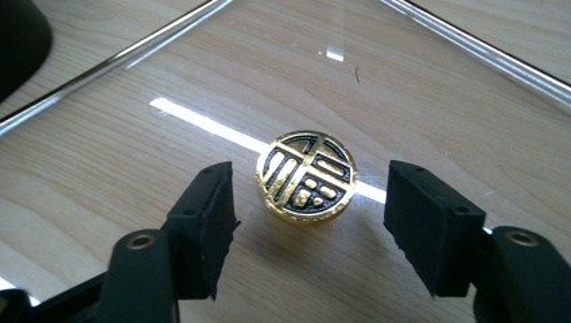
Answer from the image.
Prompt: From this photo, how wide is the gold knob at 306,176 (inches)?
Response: Probably around 1.3 in.

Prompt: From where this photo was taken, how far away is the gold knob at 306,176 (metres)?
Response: Its depth is about 0.104 m.

